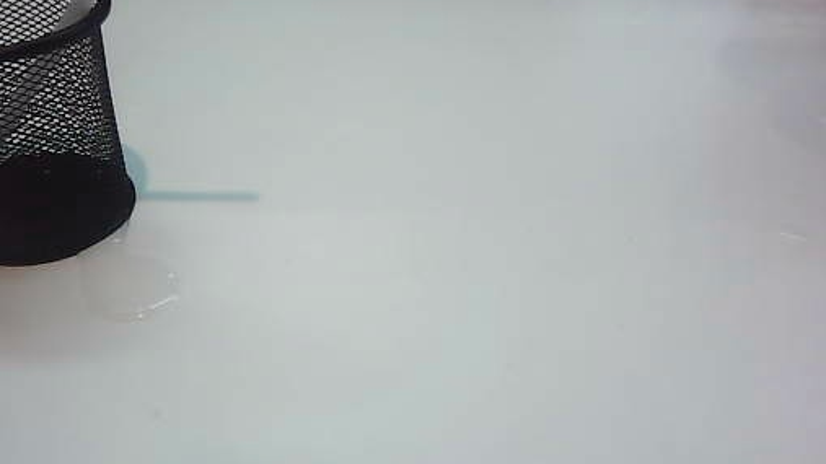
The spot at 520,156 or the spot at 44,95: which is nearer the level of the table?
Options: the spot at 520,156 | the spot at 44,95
the spot at 520,156
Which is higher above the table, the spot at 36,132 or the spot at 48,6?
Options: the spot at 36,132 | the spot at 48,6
the spot at 48,6
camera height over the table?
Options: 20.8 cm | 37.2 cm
20.8 cm
